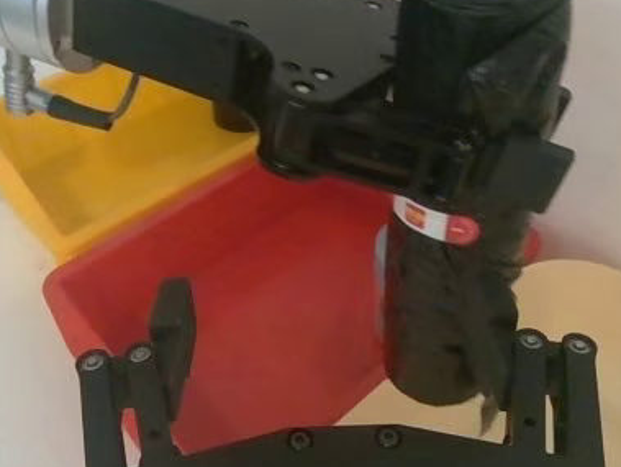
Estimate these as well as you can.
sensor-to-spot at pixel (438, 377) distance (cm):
23.2
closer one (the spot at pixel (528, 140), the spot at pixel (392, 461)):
spot at pixel (392, 461)
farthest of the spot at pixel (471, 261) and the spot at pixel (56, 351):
spot at pixel (56, 351)
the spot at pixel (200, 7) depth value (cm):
17.7
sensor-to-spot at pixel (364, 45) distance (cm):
17.9
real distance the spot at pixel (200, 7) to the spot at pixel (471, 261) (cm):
10.7
